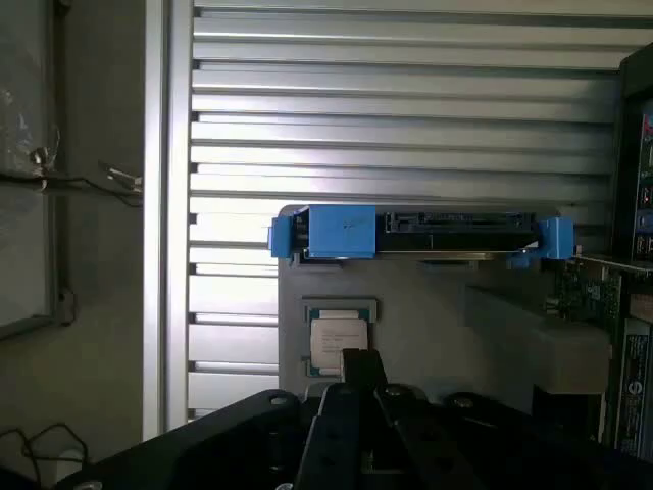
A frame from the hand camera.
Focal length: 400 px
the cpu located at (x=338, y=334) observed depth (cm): 30.0
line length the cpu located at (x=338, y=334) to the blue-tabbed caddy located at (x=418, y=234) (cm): 15.8
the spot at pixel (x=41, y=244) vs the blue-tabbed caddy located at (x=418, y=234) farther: spot at pixel (x=41, y=244)
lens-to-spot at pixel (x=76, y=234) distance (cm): 115.2
